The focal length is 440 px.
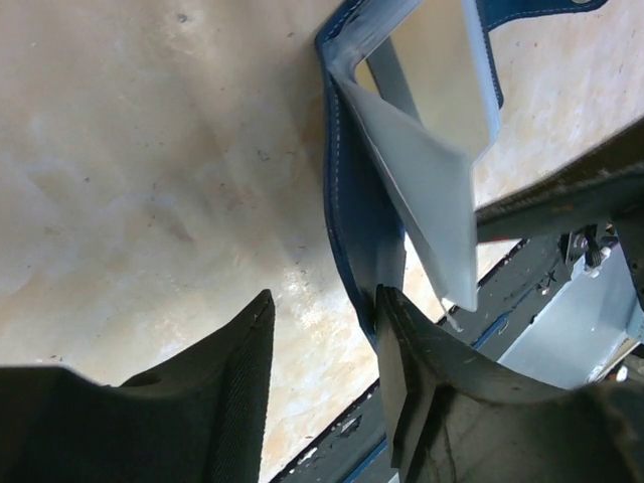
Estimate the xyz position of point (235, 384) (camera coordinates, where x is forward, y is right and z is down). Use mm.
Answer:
(82, -16, 27)

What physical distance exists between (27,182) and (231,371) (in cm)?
7.7

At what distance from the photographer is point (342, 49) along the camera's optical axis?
0.145 m

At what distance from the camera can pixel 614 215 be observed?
158 mm

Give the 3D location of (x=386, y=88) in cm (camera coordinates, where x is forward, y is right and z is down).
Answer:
(15.9, 2.4, -5.6)

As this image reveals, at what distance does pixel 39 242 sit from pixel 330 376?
6.42 inches

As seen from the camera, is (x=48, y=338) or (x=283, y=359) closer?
(x=48, y=338)

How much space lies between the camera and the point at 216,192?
0.147 meters

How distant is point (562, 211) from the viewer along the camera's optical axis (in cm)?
14.4

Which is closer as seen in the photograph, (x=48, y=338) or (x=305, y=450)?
(x=48, y=338)

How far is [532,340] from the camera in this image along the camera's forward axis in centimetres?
44.0

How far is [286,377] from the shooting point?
0.215 m

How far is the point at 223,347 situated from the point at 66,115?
73mm

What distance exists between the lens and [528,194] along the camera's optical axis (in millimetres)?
138

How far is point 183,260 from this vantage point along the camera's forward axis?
0.150 metres

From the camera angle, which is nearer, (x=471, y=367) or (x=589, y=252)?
(x=471, y=367)

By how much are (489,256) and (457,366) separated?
0.808 ft

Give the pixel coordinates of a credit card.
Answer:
(435, 71)
